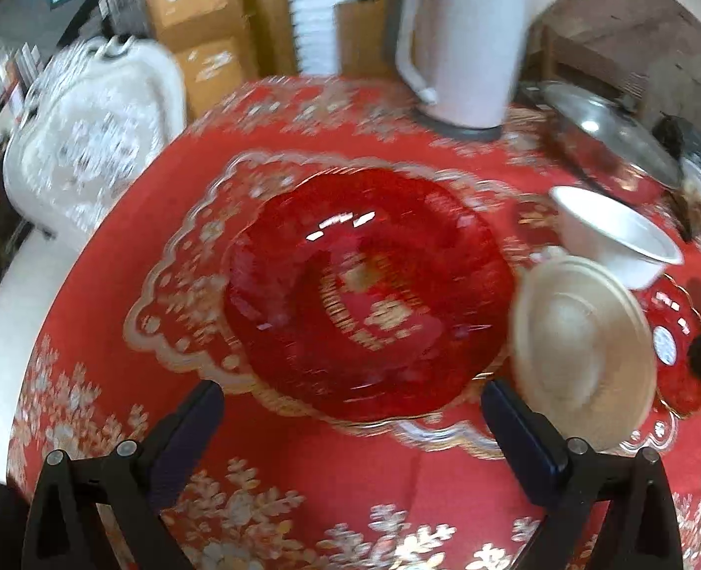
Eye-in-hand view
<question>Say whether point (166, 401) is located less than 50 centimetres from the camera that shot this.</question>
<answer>yes</answer>
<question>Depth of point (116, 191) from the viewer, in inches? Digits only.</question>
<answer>22.3</answer>
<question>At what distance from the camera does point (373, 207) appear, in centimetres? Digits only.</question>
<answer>25.6</answer>
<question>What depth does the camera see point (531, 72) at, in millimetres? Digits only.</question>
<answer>642</answer>
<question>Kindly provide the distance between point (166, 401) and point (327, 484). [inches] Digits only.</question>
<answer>5.7</answer>
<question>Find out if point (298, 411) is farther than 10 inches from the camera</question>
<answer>no</answer>
